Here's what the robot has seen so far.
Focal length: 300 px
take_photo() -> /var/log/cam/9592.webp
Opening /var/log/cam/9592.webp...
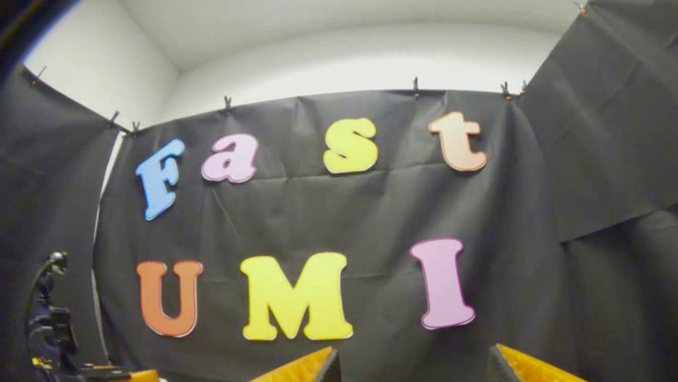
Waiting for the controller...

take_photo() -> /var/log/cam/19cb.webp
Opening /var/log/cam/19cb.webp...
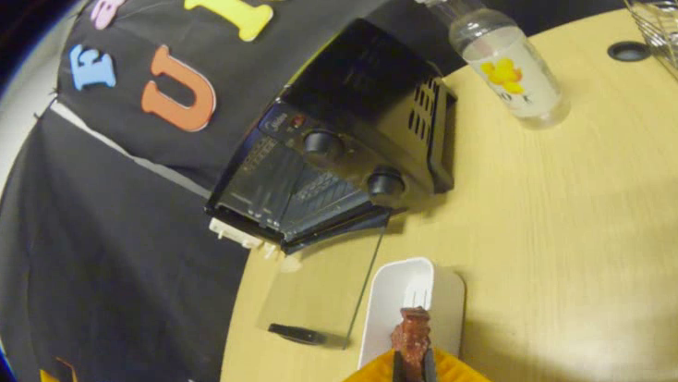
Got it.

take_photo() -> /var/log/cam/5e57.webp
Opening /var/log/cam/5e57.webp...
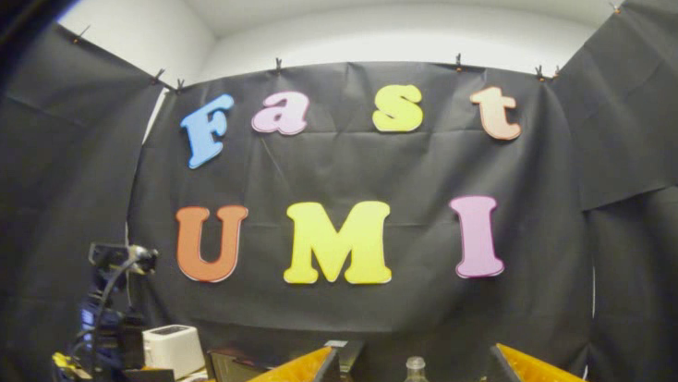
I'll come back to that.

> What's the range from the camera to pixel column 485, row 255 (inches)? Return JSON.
{"result_in": 33.2}
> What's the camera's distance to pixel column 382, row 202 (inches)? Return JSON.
{"result_in": 38.8}
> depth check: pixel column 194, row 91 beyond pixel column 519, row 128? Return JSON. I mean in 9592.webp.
{"result": true}
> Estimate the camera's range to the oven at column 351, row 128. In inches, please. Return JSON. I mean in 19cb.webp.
{"result_in": 9.6}
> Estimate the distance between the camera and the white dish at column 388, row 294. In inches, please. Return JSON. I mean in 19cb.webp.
{"result_in": 9.7}
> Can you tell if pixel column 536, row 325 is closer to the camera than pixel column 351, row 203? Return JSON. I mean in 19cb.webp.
{"result": true}
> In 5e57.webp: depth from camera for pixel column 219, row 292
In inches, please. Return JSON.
{"result_in": 37.2}
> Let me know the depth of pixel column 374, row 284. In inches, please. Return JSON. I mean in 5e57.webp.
{"result_in": 34.8}
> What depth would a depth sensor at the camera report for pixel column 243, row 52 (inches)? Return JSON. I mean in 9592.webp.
{"result_in": 70.4}
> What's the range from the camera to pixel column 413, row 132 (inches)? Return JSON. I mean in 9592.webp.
{"result_in": 42.6}
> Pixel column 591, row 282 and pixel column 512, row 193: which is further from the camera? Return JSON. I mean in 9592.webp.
{"result": "pixel column 512, row 193"}
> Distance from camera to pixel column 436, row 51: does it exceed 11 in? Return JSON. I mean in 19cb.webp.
{"result": true}
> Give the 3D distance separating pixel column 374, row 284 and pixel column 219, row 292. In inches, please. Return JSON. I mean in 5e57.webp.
{"result_in": 22.0}
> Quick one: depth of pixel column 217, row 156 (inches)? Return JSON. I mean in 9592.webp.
{"result_in": 43.3}
